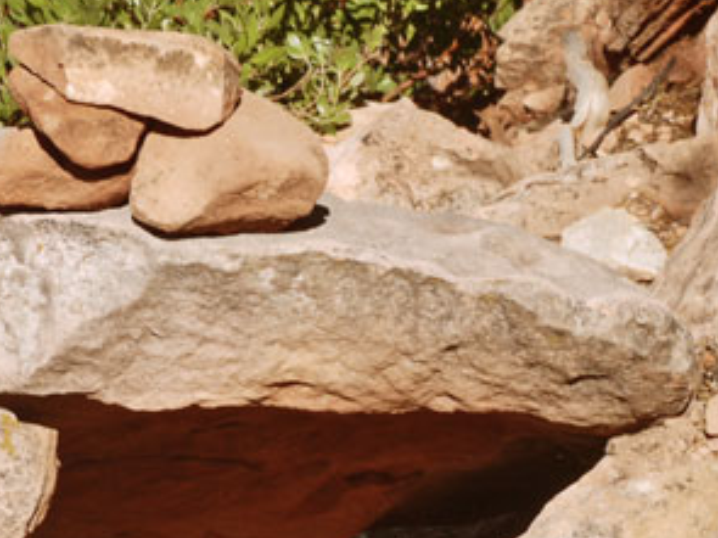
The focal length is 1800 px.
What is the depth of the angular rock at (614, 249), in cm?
510.5
